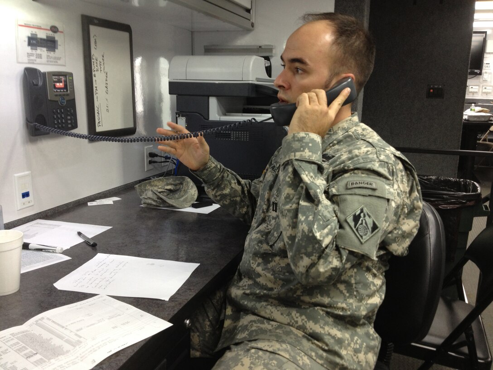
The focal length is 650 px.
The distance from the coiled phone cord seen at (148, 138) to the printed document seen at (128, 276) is 0.5 metres.
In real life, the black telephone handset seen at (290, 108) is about 0.2 metres long.
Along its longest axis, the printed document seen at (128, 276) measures 0.3 metres.
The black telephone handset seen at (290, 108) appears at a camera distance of 1.4 metres.
